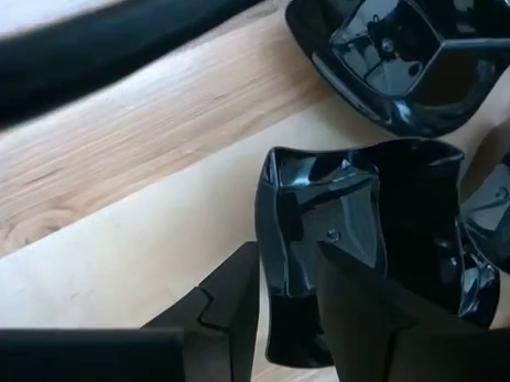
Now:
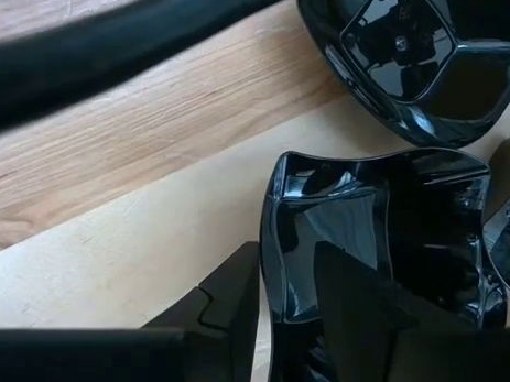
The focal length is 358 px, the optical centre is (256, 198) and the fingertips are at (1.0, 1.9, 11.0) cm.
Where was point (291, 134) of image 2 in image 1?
[288, 130]
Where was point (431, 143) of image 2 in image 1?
[411, 133]
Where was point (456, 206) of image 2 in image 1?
[438, 189]
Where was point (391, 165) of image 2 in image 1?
[377, 154]
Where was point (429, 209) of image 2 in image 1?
[413, 192]
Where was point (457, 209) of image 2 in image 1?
[439, 192]
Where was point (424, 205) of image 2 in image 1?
[411, 189]
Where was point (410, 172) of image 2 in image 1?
[393, 159]
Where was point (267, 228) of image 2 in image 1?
[266, 213]
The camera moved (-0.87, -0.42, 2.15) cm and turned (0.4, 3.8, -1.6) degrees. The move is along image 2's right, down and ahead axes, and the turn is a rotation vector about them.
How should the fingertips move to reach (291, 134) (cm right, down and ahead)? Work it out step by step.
In image 1: (288, 130)
Lens distortion: small
With the camera's turn undone = (288, 130) rotated by (-0.4, -3.8, 1.6) degrees = (266, 133)
Disparity in x = 266 − 291 = -25 px
Pixels from centre = 266 − 256 = 10 px
Depth = (focal length × move right − pixels from centre × move ahead) ÷ disparity = (358 × (-0.87) − 10 × 2.15) ÷ (-25) = (-311.46 − 21.5) ÷ (-25) = -332.96 ÷ (-25) = 13.3 cm
Right of the camera = (x − centre x) × depth ÷ focal length = (291 − 256) × 13.3 ÷ 358 = 1.3 cm
Down from the camera = (y − centre y) × depth ÷ focal length = (134 − 198) × 13.3 ÷ 358 = -2.4 cm
Offset = (right, down, depth) − fingertips = (1.3, -2.4, 13.3) − (1.0, 1.9, 11.0) = (0.3, -4.3, 2.3) cm
Between the fingers? no
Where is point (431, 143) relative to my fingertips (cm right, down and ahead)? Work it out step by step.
In image 1: (411, 133)
Lens distortion: small
With the camera's turn undone = (411, 133) rotated by (-0.4, -3.8, 1.6) degrees = (385, 141)
Disparity in x = 385 − 431 = -46 px
Pixels from centre = 385 − 256 = 129 px
Depth = (focal length × move right − pixels from centre × move ahead) ÷ disparity = (358 × (-0.87) − 129 × 2.15) ÷ (-46) = (-311.46 − 277.35) ÷ (-46) = -588.81 ÷ (-46) = 12.8 cm
Right of the camera = (x − centre x) × depth ÷ focal length = (431 − 256) × 12.8 ÷ 358 = 6.3 cm
Down from the camera = (y − centre y) × depth ÷ focal length = (143 − 198) × 12.8 ÷ 358 = -2.0 cm
Offset = (right, down, depth) − fingertips = (6.3, -2.0, 12.8) − (1.0, 1.9, 11.0) = (5.3, -3.9, 1.8) cm
Between the fingers? no
